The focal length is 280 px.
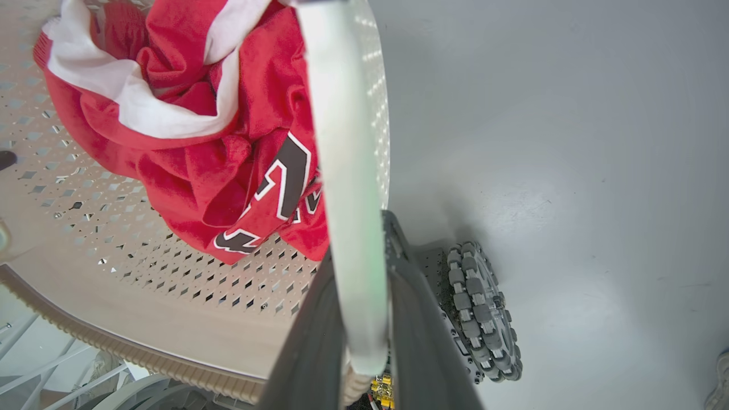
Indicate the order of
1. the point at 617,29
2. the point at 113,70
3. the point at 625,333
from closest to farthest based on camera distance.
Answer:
the point at 113,70
the point at 617,29
the point at 625,333

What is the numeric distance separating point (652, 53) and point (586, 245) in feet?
0.824

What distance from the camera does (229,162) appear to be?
0.200 metres

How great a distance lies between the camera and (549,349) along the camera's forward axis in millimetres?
475

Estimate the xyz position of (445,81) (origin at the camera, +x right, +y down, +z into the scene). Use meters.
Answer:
(0.109, -0.159, 0.365)

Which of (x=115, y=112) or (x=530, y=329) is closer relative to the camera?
(x=115, y=112)

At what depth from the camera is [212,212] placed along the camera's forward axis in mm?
201

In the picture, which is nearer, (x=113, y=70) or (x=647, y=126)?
(x=113, y=70)

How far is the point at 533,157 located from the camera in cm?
36.9

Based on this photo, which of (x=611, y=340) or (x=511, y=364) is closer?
(x=511, y=364)

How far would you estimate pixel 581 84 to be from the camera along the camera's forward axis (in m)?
0.327

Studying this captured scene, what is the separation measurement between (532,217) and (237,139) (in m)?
0.395

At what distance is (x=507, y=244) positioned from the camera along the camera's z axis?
1.397 ft

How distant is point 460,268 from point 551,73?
0.263 meters

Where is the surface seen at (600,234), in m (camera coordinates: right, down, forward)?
(0.332, 0.044, 0.381)

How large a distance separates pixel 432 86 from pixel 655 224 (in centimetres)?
35.5

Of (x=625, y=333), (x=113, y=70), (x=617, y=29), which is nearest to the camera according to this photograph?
(x=113, y=70)

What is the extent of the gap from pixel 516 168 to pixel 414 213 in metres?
0.159

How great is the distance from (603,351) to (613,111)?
0.393 metres

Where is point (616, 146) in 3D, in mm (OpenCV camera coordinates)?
(319, -70, 339)

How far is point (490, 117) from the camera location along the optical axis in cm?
36.6

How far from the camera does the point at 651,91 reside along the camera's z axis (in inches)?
12.30

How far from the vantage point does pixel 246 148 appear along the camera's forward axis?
199mm
